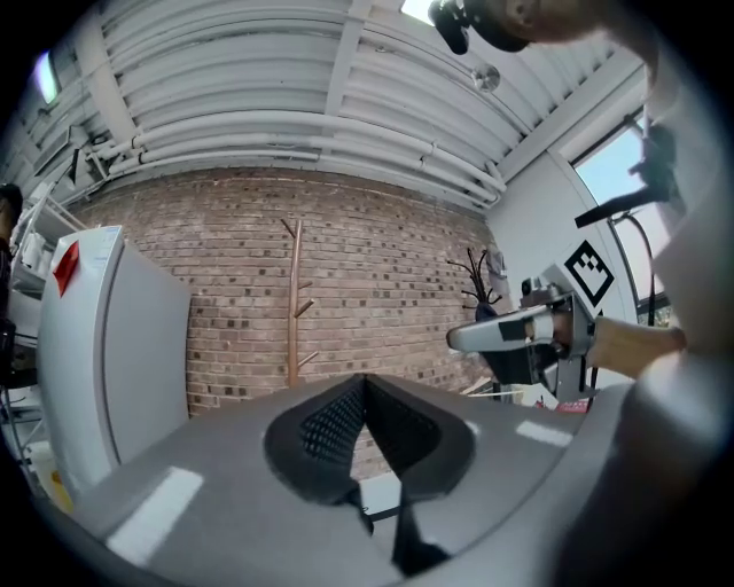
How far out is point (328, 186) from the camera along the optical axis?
1183 millimetres

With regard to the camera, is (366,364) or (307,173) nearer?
(366,364)

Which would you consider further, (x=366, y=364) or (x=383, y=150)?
(x=383, y=150)

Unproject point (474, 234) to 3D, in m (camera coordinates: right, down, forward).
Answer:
(1.132, -0.607, 1.588)

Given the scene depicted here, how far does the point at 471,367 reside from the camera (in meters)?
1.12

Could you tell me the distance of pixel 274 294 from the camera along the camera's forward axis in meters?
0.87

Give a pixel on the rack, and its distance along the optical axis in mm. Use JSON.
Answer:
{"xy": [294, 304], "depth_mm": 578}

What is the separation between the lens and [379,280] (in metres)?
1.08

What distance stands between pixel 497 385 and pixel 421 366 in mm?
482

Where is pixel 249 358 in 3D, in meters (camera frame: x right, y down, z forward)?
(-0.592, 0.336, 0.747)

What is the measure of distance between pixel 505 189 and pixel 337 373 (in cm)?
222.5

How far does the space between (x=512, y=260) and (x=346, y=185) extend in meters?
1.83

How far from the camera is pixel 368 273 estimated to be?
1.07 m

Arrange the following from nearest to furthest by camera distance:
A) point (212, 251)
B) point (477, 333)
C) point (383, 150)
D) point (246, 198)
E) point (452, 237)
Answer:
point (477, 333), point (212, 251), point (246, 198), point (383, 150), point (452, 237)

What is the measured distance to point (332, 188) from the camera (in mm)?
1185

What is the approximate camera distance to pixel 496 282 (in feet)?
2.73

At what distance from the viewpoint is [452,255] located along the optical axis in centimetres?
137.0

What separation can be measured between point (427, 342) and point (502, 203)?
1863 millimetres
